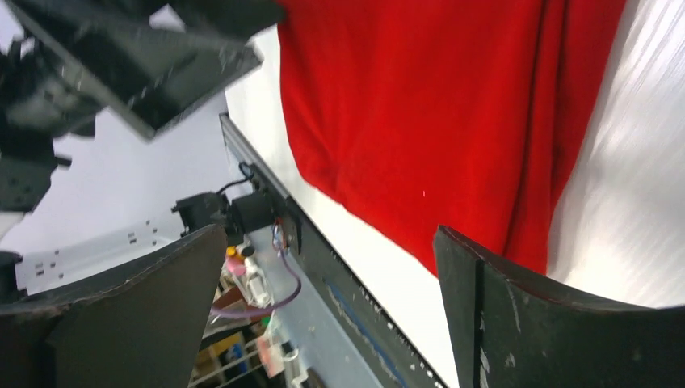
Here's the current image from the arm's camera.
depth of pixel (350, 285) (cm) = 42
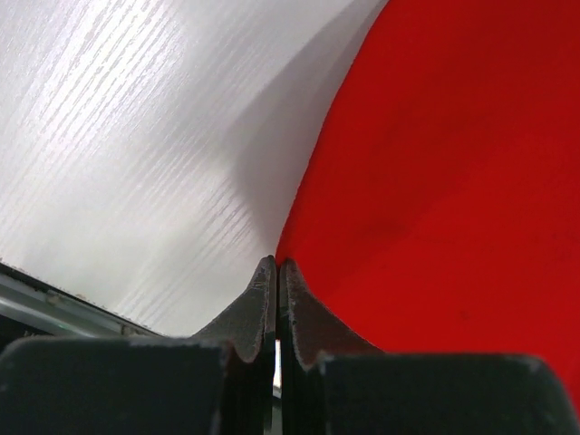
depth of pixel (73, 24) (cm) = 15
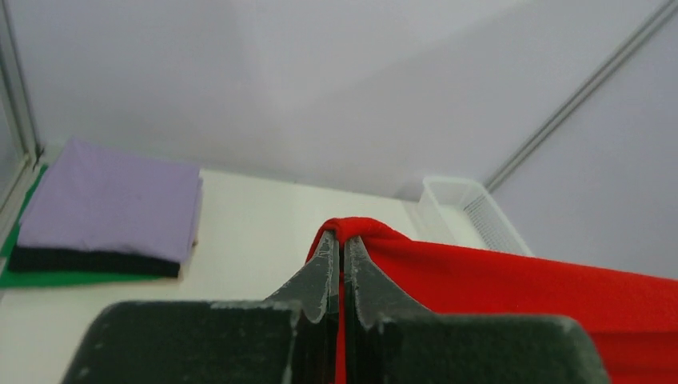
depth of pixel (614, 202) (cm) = 82
